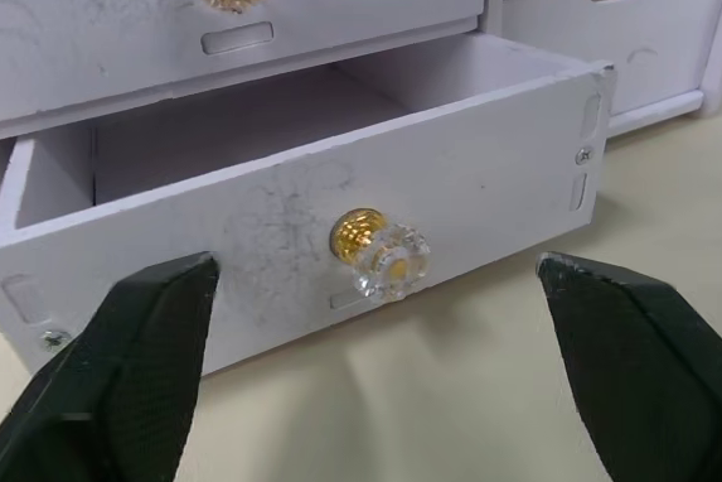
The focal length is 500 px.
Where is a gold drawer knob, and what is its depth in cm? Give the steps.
Pixel: (386, 252)
Edges: (343, 216), (413, 286)
Size in pixels = √((413 − 343)² + (286 − 216)²) = 99 px
Physical size ≈ 2.2 cm
Distance from the camera = focal length × physical size ÷ size in pixels = 500 × 2.2 ÷ 99 = 11.1 cm
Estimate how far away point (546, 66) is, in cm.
13.0
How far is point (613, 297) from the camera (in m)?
0.07
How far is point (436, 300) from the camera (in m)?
0.15
